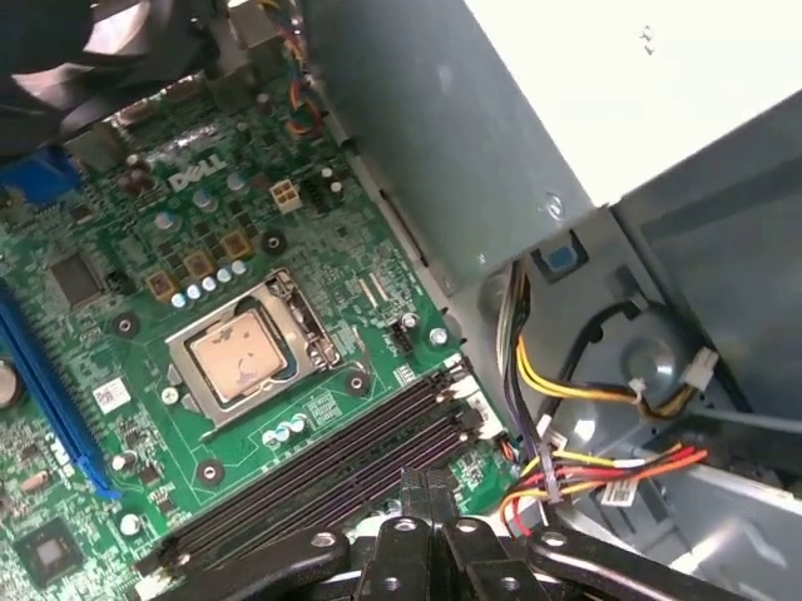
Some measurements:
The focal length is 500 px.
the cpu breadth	3 centimetres
